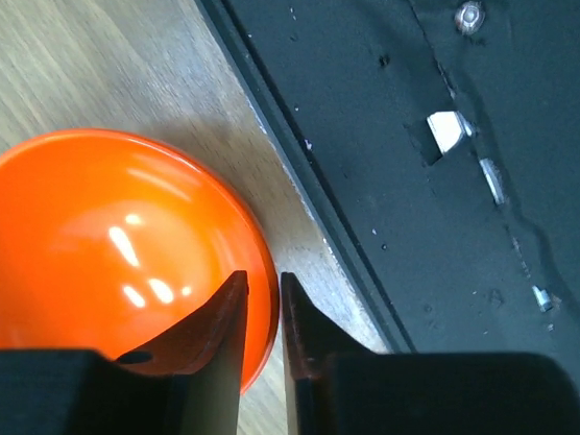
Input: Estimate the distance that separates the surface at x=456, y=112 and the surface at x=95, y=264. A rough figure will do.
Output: Approx. 161 mm.
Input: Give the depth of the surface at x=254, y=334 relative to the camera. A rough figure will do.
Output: Approx. 146 mm.
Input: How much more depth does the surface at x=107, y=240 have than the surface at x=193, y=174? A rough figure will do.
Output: Approx. 25 mm.
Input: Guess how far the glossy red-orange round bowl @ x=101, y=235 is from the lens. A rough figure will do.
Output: Approx. 167 mm.
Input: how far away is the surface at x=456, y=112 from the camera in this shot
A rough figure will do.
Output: Approx. 165 mm.
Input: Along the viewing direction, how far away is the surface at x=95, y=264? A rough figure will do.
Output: Approx. 169 mm.
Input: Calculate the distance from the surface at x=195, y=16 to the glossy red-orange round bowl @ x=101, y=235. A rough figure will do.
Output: Approx. 95 mm.
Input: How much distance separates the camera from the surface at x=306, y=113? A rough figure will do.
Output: Approx. 169 mm.
